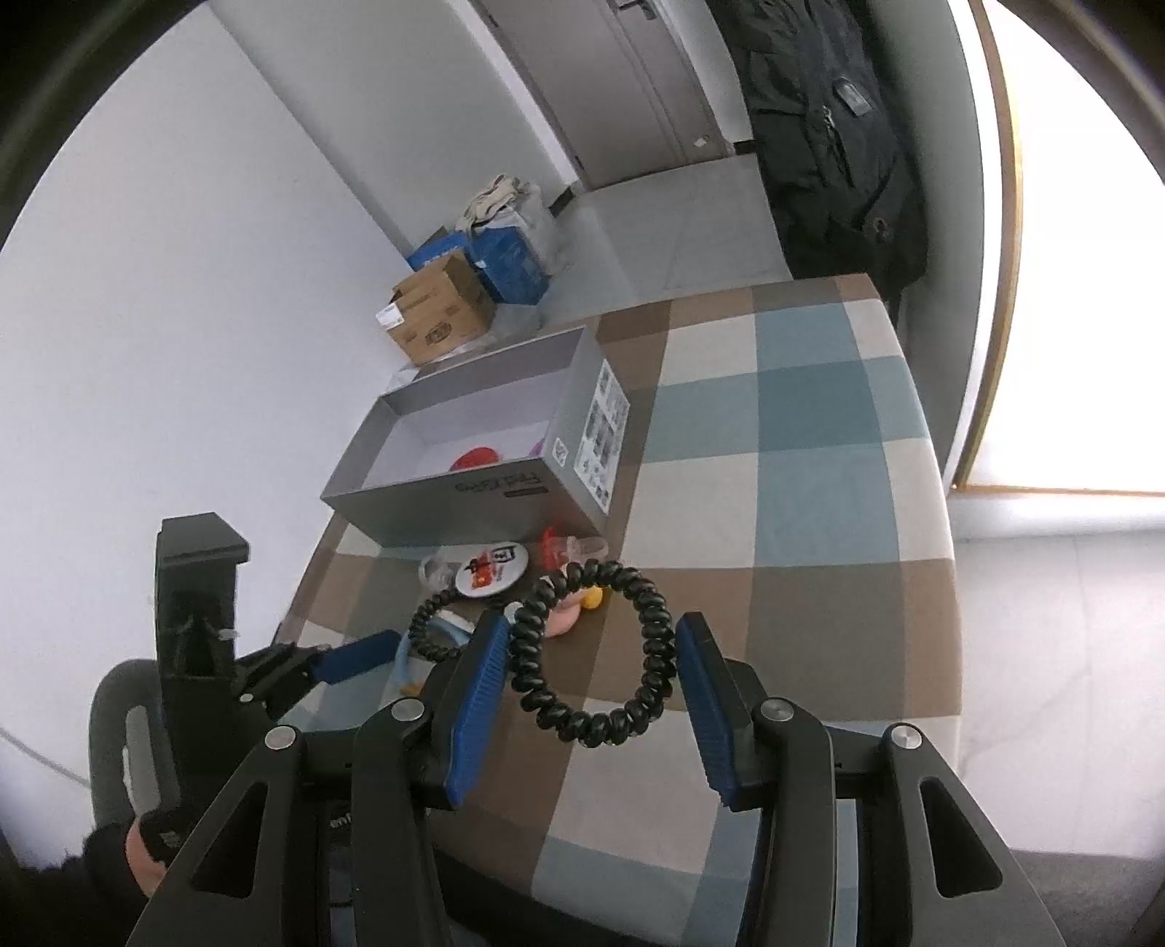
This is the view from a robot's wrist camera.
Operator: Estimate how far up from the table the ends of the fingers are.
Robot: 55 mm.
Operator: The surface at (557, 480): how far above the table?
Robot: 46 mm.
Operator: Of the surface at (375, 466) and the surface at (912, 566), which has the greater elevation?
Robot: The surface at (375, 466).
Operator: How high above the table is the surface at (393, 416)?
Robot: 44 mm.
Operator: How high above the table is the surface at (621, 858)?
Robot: 0 mm.
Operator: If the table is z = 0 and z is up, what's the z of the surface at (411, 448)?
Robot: 16 mm.
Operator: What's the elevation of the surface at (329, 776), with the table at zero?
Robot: 119 mm.
